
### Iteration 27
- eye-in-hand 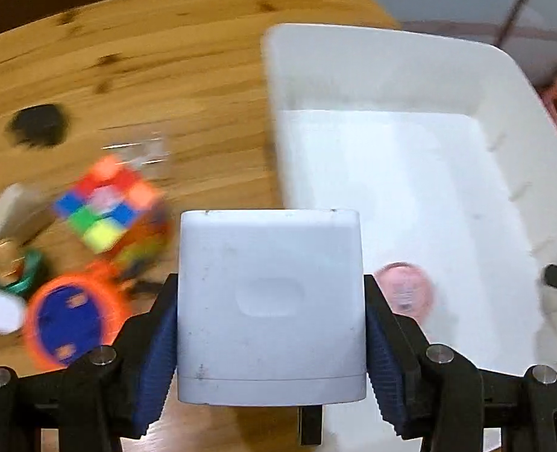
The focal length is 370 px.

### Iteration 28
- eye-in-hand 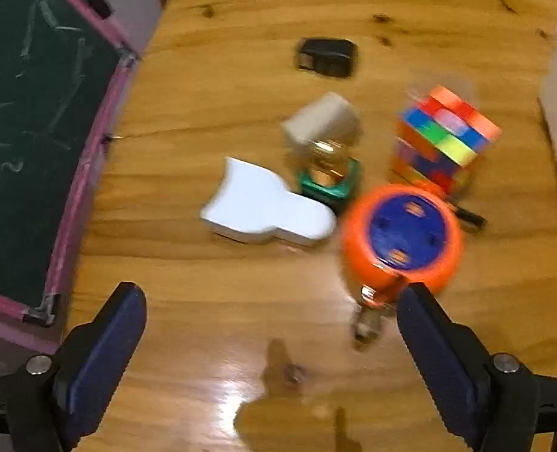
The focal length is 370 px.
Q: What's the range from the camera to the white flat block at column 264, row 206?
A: 0.258 m.
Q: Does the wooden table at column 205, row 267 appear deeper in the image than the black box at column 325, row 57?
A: No.
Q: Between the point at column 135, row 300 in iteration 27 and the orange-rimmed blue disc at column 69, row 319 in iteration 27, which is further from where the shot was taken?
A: The point at column 135, row 300 in iteration 27.
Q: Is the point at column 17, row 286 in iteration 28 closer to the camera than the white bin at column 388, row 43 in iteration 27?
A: No.
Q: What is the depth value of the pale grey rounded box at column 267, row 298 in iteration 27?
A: 0.097 m.
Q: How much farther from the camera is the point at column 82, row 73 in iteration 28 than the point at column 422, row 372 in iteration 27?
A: 0.434 m.
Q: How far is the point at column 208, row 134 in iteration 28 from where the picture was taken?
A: 0.324 m.
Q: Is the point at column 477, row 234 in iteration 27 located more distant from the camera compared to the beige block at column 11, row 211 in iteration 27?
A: Yes.
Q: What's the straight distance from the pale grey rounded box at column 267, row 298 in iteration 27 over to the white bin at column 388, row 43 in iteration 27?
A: 0.279 m.
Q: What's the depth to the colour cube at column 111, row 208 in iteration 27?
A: 0.222 m.
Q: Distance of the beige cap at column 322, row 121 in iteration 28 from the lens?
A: 0.265 m.
